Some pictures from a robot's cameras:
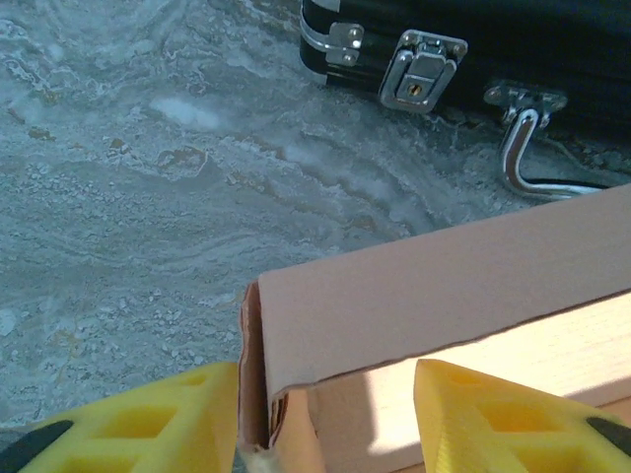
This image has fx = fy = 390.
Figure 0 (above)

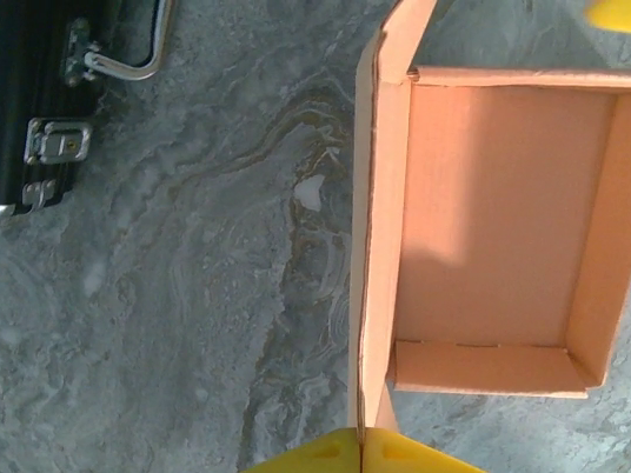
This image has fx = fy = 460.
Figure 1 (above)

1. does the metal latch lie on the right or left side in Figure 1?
Left.
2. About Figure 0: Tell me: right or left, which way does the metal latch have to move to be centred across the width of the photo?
Left.
